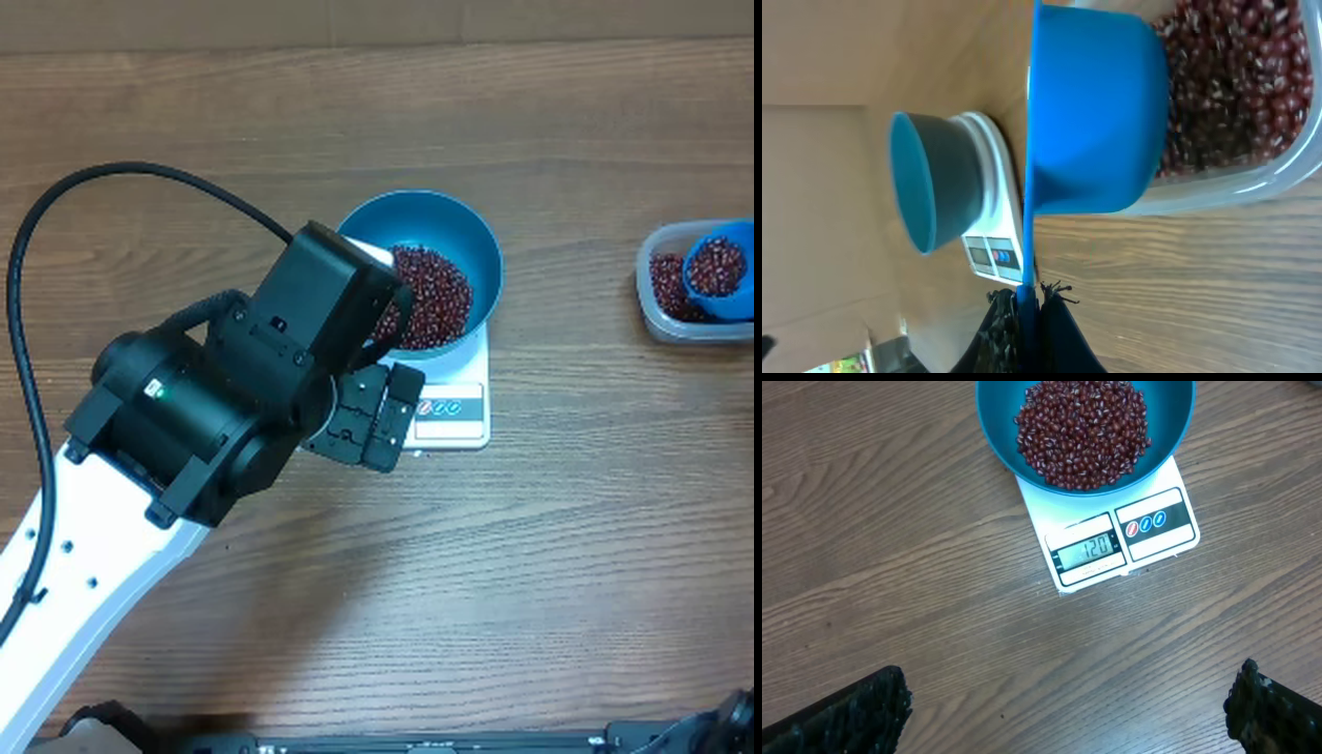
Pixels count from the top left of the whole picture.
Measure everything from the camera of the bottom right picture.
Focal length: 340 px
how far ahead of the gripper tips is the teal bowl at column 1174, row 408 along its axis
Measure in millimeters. 244 millimeters.
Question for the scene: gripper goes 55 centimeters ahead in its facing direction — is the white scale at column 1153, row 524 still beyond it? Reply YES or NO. NO.
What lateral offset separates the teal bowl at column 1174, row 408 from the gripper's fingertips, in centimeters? 8.4 centimeters to the right.
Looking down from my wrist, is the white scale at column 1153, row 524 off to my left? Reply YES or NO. NO.
